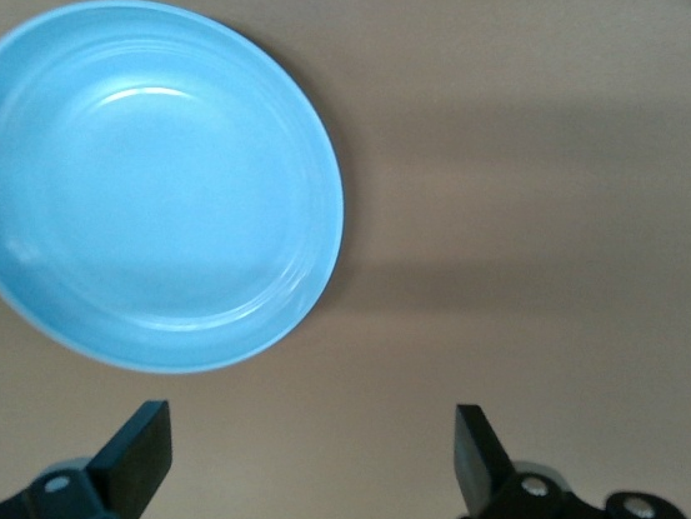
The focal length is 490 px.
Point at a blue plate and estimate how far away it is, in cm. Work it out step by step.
Pixel: (148, 194)
Edges: (146, 1), (146, 370)
Size in the image = 370 − 1 = 369 px
True size ≈ 19.8 cm
Depth = focal length × true size / size in the image = 490 × 19.8 / 369 = 26.3 cm
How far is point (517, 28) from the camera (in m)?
0.24
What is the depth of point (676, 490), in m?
0.36
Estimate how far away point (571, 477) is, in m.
0.35
